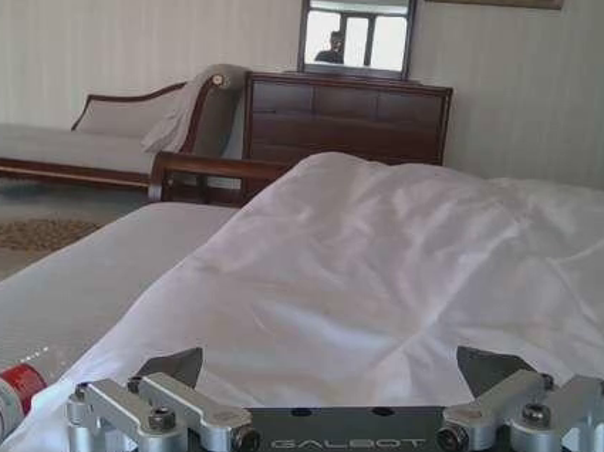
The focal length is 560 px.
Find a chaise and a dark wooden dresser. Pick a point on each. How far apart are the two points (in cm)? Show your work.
Chaise: at (208, 98), depth ~ 298.8 cm
Dark wooden dresser: at (300, 115), depth ~ 318.3 cm
Gap in the image plane ~ 49.5 cm
Depth gap = 318.3 - 298.8 = 19.5 cm
Total distance = sqrt(gap in the image plane**2 + depth gap**2) = sqrt(49.5**2 + 19.5**2) = 53.2 cm
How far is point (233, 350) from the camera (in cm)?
43.0
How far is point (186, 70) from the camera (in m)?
3.674
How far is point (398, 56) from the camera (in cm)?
345.8
